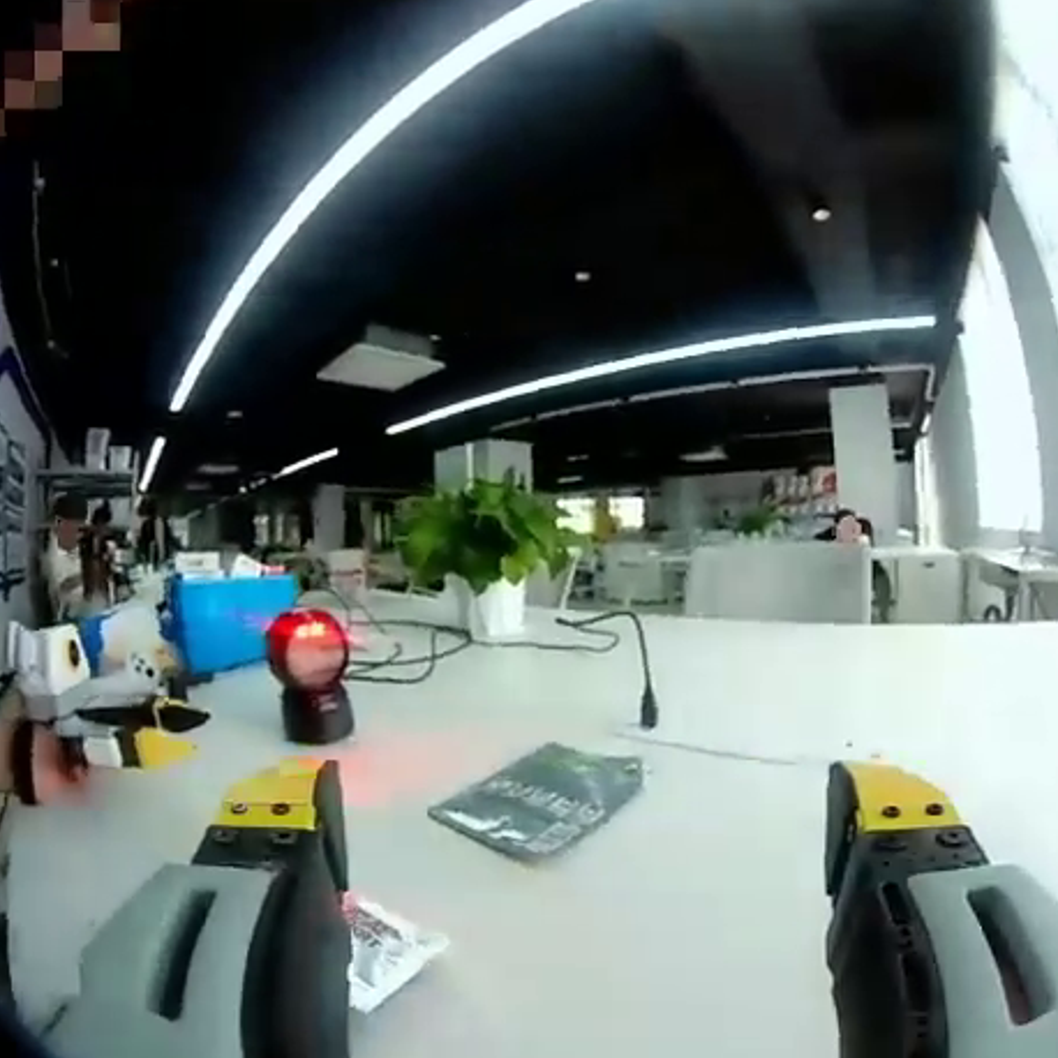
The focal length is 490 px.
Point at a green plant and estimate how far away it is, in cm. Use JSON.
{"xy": [483, 546], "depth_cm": 89.2}
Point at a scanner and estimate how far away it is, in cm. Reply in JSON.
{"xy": [310, 675], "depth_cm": 41.2}
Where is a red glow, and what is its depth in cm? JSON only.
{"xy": [377, 775], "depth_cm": 35.9}
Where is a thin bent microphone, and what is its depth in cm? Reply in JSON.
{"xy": [647, 708], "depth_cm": 47.4}
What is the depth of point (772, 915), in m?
0.19
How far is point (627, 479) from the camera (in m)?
5.27
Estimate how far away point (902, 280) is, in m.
2.74
